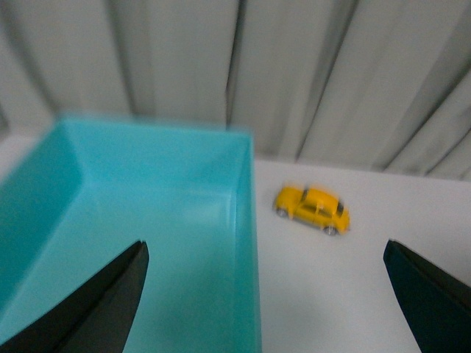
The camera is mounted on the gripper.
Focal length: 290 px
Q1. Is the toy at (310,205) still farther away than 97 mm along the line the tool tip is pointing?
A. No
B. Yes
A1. B

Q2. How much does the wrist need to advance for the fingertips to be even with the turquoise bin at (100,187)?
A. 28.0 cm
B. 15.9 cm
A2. A

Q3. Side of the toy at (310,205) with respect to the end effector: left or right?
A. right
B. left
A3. A

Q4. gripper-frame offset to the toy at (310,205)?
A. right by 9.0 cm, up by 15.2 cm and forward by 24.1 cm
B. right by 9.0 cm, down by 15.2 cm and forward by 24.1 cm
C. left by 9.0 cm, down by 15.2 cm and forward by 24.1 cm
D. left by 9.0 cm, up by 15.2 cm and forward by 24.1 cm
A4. B

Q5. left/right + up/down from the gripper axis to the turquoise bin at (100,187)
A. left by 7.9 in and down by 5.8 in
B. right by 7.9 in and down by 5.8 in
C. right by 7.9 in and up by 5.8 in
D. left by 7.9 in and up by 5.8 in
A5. A

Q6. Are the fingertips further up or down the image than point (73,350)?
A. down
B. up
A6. B

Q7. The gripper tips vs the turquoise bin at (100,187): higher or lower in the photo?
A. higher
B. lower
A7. B

